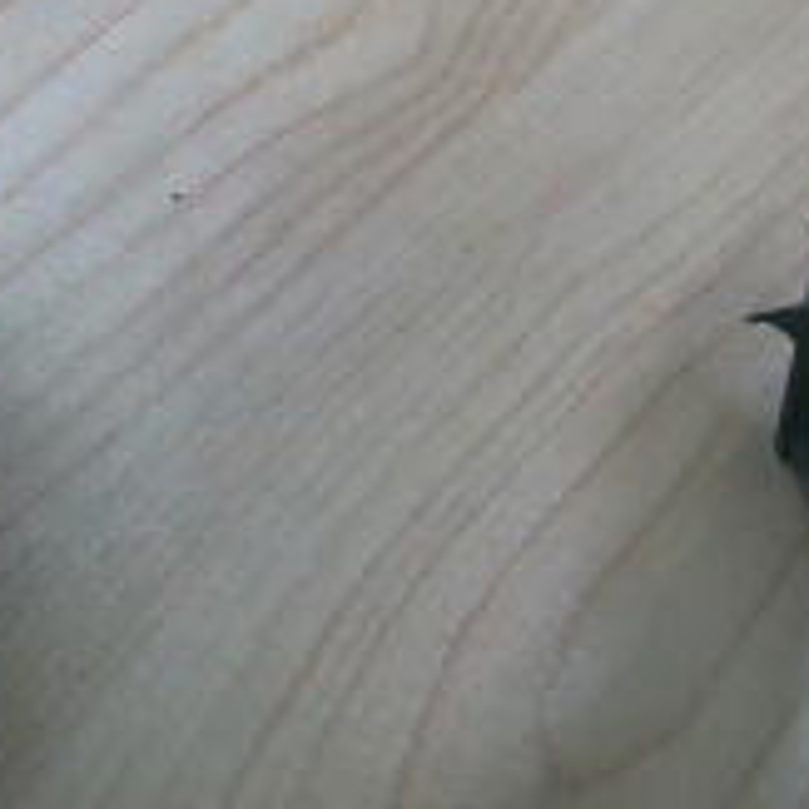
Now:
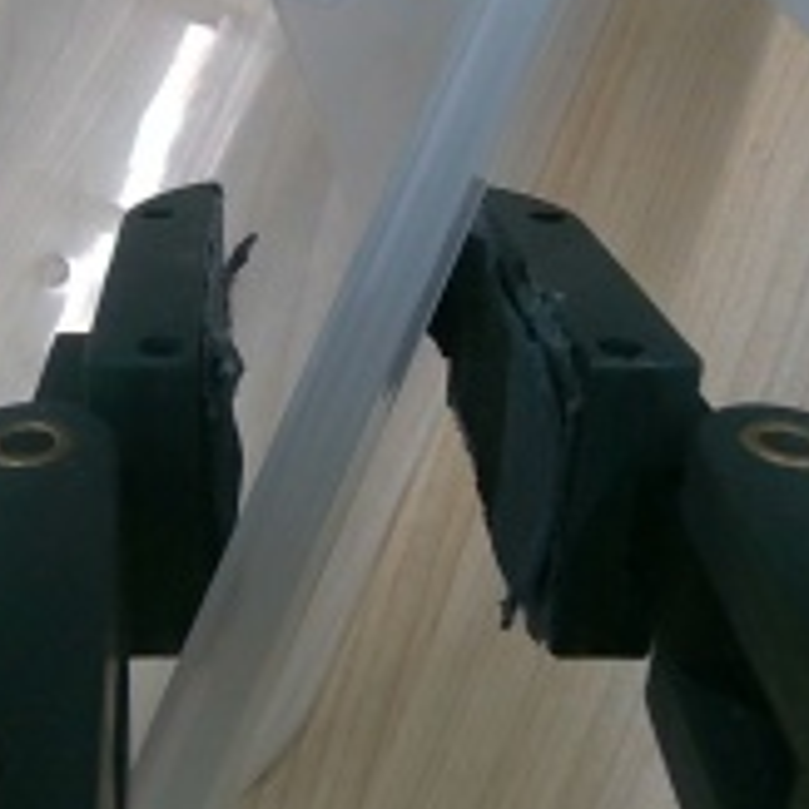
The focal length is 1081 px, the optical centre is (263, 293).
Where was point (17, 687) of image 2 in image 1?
on the gripper
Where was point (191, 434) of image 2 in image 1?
on the gripper
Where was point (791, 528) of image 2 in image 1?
on the gripper
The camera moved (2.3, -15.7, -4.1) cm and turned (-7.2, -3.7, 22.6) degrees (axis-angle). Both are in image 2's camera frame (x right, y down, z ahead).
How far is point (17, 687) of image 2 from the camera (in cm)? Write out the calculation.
Match in image 1: it moves with the camera, so can't triangulate
Depth: about 5.5 cm
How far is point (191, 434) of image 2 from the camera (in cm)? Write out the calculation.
Match in image 1: it moves with the camera, so can't triangulate
Depth: about 7.8 cm
